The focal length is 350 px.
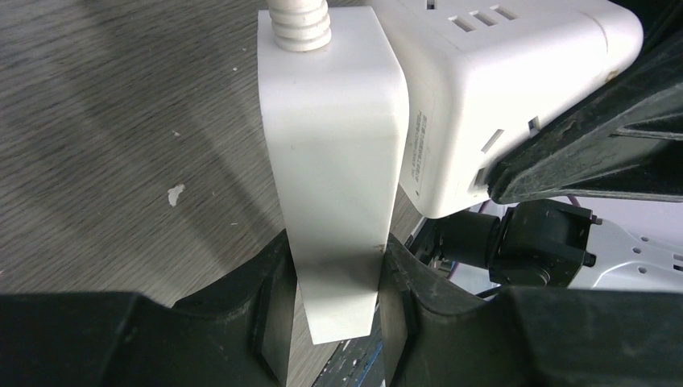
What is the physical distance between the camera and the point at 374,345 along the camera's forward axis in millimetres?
340

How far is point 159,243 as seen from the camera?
155 mm

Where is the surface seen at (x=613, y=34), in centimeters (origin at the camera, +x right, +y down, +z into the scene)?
(6.6, -3.9, 8.3)

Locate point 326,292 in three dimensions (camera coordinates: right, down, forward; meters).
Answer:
(-0.006, 0.037, 0.135)

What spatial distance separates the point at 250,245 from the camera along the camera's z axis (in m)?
0.198

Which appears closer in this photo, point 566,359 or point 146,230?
point 566,359

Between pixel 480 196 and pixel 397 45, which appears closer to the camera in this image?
pixel 397 45

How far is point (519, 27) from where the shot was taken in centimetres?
8.4

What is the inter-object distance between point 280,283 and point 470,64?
75 mm

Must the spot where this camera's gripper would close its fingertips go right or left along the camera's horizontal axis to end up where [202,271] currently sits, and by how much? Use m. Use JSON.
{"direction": "left", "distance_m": 0.068}

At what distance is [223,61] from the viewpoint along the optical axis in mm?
167

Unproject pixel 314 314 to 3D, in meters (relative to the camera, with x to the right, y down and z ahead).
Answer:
(-0.012, 0.051, 0.151)

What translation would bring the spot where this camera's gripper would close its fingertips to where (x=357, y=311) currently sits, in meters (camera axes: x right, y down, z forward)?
(0.009, 0.033, 0.002)

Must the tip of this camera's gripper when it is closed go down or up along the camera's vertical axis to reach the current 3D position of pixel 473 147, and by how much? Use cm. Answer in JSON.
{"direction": "up", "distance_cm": 3.0}

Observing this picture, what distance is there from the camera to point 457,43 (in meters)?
0.080

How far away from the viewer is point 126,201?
14.1 centimetres

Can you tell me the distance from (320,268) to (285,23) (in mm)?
77

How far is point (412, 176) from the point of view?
0.349 feet

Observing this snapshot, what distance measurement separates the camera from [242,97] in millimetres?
179

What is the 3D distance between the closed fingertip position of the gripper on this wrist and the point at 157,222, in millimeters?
79

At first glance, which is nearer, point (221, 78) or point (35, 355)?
point (35, 355)

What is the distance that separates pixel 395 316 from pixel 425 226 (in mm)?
316

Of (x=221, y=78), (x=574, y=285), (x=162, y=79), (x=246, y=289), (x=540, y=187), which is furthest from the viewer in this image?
(x=574, y=285)

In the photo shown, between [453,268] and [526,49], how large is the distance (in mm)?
399

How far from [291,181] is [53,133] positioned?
96 millimetres

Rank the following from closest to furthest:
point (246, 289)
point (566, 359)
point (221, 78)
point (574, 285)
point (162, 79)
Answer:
point (566, 359) → point (246, 289) → point (162, 79) → point (221, 78) → point (574, 285)
